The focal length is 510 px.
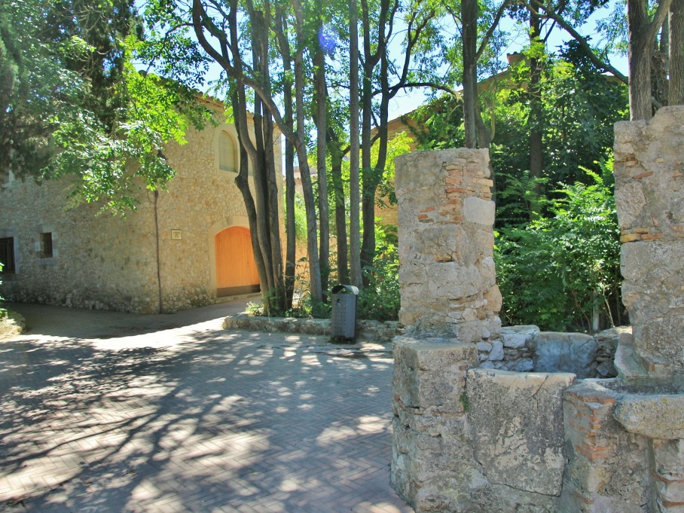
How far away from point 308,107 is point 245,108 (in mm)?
1479

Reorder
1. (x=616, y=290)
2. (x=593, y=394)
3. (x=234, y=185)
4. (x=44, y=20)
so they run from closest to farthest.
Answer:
(x=593, y=394) → (x=616, y=290) → (x=44, y=20) → (x=234, y=185)

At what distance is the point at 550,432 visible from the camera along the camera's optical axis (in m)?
3.15

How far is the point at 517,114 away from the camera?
13.5 metres

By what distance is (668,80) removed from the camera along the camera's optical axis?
8025 mm

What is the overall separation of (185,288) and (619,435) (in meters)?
14.1

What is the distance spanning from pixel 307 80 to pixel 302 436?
937cm

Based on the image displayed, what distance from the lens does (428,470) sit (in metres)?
3.43

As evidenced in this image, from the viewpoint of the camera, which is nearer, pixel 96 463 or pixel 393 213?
pixel 96 463

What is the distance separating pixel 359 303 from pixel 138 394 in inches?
187

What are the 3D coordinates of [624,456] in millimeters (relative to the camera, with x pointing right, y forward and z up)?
(1653, 2921, -1173)

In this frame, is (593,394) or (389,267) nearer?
(593,394)

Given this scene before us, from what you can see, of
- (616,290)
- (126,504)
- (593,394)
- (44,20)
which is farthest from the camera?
(44,20)

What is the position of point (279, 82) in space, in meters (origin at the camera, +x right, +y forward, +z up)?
(-1.38, 11.33, 3.88)

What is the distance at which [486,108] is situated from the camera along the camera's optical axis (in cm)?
1205

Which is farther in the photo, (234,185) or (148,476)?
(234,185)

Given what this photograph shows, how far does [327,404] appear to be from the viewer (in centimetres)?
575

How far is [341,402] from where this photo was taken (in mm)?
5803

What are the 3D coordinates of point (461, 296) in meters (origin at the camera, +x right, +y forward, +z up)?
(0.96, 4.06, -0.32)

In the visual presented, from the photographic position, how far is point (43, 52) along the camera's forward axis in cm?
983

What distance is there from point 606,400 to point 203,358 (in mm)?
7049

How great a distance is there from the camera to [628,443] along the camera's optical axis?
9.56ft

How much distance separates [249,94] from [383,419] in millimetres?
10723
